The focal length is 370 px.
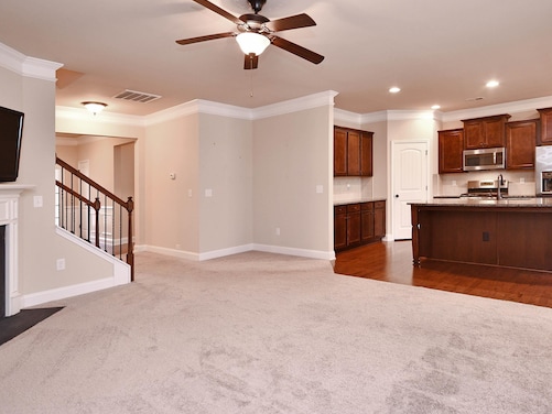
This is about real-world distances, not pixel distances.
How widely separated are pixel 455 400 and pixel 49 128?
455 centimetres

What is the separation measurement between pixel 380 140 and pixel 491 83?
2610 mm

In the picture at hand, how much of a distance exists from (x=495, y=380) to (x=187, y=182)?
5.17 meters

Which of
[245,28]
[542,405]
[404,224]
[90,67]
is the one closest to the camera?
[542,405]

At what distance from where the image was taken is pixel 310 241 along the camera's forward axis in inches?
239

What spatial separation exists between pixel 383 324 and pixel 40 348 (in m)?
2.69

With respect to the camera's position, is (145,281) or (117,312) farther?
(145,281)

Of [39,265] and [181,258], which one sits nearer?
[39,265]

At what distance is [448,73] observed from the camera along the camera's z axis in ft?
15.7

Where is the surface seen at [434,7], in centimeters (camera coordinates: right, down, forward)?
(131, -165, 297)

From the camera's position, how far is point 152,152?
6998 millimetres

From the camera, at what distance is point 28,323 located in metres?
3.50

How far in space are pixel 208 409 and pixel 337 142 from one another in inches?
217

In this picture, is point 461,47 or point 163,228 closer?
point 461,47

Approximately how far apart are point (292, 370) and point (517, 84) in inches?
211

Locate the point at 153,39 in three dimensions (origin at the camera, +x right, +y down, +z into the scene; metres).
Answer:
(-1.17, -1.62, 3.63)

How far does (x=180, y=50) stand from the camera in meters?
3.90

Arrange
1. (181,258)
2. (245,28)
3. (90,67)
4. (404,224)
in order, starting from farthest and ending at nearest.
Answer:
1. (404,224)
2. (181,258)
3. (90,67)
4. (245,28)

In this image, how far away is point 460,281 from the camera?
435 centimetres

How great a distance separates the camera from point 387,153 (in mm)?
7509

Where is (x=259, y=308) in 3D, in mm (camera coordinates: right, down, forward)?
(-153, 981, 3627)

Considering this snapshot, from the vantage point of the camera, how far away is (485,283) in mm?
4225

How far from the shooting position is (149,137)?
7.08 m
